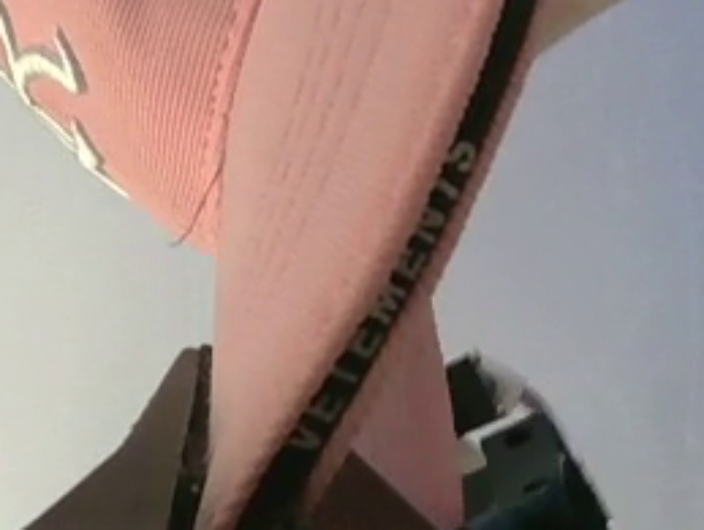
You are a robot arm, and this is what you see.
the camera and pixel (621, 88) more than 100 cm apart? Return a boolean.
False
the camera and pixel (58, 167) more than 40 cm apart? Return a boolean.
True
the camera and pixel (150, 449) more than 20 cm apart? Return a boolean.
False
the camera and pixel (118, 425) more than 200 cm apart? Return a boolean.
False
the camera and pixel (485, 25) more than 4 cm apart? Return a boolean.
True
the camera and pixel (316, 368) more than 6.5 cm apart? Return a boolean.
True
